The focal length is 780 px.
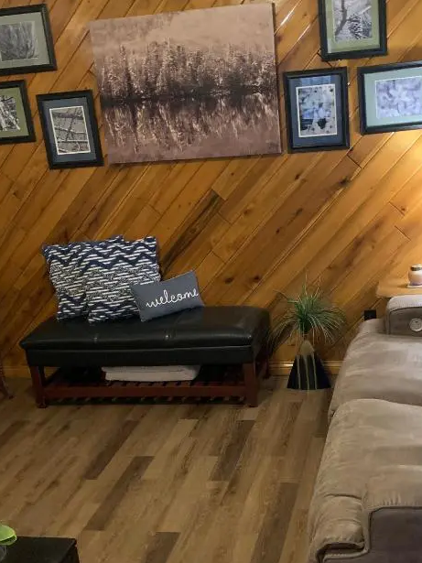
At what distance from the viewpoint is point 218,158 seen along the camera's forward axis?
14.6ft

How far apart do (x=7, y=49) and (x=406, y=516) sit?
3.65m

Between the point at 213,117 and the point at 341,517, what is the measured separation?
108 inches

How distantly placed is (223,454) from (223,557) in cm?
85

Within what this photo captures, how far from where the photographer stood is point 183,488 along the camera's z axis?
3356 millimetres

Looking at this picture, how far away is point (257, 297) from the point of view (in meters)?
4.57

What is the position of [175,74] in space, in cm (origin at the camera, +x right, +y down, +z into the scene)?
(-19, -112, 438)

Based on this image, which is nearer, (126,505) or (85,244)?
(126,505)

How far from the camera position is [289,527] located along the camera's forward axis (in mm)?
2961

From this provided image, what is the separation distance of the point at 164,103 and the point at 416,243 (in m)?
1.59

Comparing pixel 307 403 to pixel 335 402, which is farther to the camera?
pixel 307 403

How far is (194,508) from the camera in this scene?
3175 millimetres

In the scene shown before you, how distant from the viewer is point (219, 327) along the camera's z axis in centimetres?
411

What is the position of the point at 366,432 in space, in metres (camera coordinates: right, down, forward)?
(0.54, 0.52, 2.62)

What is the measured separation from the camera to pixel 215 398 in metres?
4.30

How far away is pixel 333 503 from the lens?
2233mm

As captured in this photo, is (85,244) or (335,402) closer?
(335,402)

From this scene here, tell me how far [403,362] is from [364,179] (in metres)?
1.33

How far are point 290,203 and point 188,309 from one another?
2.72ft

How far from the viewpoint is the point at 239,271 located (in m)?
4.56

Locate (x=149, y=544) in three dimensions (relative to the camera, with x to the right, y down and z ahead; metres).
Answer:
(-0.24, 1.02, 2.95)
